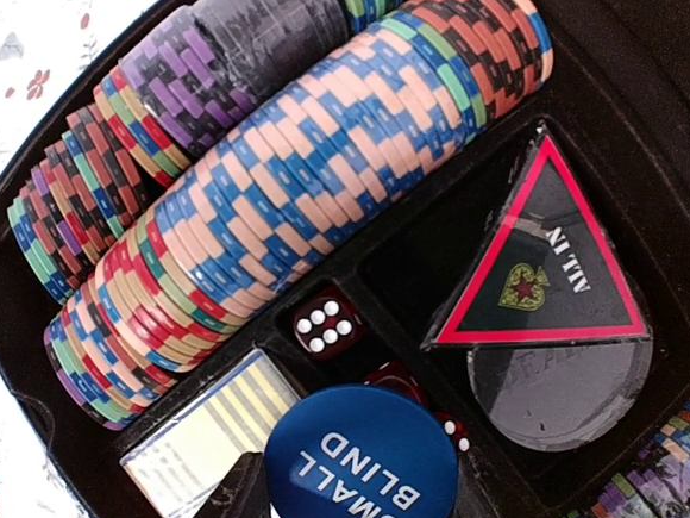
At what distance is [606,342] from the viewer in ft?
0.300

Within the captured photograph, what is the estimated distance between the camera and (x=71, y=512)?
13.4 cm

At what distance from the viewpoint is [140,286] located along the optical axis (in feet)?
0.274

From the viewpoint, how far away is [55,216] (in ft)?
0.302

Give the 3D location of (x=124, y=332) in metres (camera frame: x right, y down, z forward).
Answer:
(-0.052, 0.017, 0.084)

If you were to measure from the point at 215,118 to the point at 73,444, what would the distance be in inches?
4.26

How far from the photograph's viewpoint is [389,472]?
0.074m

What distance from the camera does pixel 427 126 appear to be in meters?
0.082

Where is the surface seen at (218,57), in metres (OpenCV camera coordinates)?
(-0.031, -0.049, 0.087)

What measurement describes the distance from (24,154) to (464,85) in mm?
135

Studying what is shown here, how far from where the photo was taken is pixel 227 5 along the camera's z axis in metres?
0.085

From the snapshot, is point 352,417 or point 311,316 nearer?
point 352,417

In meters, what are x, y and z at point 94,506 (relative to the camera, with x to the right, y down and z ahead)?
(-0.077, 0.074, 0.091)

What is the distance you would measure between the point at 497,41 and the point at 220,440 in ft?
0.400

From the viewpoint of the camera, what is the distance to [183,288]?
0.274 ft

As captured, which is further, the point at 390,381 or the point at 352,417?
the point at 390,381

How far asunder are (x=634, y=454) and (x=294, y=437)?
100mm

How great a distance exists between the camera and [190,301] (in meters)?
0.085

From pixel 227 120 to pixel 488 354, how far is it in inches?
3.72

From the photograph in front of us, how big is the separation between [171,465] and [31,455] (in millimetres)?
108
